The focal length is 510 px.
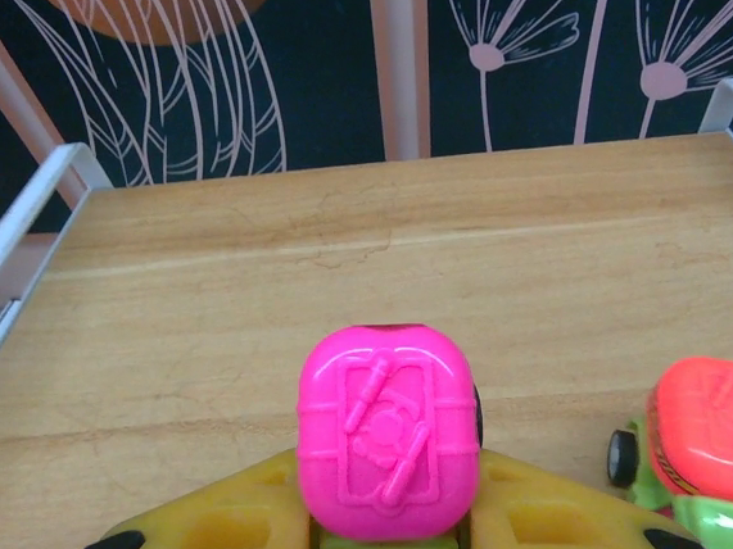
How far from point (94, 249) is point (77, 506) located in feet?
0.36

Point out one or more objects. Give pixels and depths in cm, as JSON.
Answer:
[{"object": "white-framed two-tier shelf", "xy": [352, 261], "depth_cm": 19.0}, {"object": "orange-topped green toy", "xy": [725, 447], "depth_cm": 9.1}]

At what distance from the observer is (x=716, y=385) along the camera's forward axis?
0.331ft

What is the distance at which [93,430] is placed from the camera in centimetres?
15.2

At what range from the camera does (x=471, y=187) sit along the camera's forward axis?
0.21 m

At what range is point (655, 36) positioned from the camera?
1.291 feet

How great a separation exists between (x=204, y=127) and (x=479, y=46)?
254mm

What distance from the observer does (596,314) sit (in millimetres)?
161

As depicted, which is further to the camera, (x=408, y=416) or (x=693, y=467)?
(x=693, y=467)

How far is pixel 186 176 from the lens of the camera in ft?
1.70

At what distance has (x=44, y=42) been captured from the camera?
42.7 cm

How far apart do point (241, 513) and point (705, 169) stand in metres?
0.22

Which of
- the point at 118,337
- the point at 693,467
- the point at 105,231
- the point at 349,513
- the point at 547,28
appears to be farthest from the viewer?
the point at 547,28

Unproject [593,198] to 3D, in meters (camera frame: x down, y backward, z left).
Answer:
(-0.030, -0.199, -0.090)

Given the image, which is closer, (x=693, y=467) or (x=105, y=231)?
(x=693, y=467)

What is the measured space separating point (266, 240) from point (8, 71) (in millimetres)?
398

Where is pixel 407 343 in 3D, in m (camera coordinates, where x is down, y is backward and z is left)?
(0.010, -0.071, -0.006)

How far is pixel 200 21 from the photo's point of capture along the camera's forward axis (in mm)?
407
